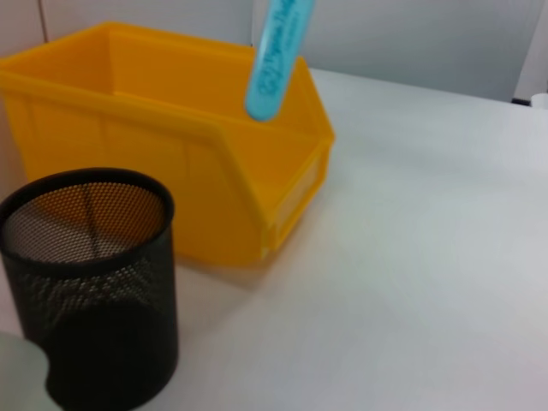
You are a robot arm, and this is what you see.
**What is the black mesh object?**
A pen holder

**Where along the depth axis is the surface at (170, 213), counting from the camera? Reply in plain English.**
Roughly 10.0 inches.

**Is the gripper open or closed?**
I can't tell, because the gripper's jaws aren't clearly in view.

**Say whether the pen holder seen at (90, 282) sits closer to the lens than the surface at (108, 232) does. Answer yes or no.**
Yes

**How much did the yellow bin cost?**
I can't tell its price from the photo.

